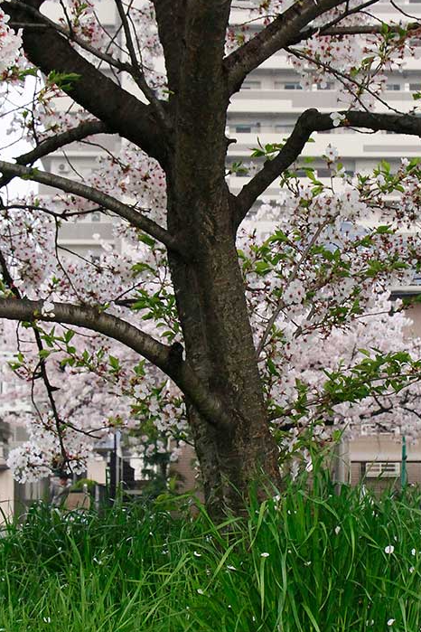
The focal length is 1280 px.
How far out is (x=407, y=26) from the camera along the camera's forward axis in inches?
287

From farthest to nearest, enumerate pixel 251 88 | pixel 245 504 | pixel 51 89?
pixel 251 88
pixel 51 89
pixel 245 504

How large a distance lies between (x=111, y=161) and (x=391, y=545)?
514 cm

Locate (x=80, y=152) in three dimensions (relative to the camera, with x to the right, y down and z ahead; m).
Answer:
(-5.13, -6.47, 50.70)

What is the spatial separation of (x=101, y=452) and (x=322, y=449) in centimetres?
2484

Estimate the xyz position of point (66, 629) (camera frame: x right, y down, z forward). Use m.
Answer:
(-0.60, 1.31, 5.56)

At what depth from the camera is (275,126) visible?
6199cm

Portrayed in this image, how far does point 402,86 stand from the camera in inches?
2531

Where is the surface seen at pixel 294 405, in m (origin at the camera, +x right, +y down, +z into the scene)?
(0.50, 0.53, 7.63)

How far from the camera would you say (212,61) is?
628 cm

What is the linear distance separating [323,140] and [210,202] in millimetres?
51686

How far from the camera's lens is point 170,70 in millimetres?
7760

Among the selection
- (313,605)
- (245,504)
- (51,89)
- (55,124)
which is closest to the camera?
(313,605)

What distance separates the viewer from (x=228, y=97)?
6.96m

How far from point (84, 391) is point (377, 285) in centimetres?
1520

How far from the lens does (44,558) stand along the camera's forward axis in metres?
7.18

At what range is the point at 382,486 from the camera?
6.06 meters

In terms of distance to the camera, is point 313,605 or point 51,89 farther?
point 51,89

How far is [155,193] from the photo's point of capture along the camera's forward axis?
9302mm

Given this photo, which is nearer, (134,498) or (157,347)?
(157,347)

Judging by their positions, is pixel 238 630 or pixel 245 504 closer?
pixel 238 630

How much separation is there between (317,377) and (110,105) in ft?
50.1

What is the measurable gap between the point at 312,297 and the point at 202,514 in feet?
9.76
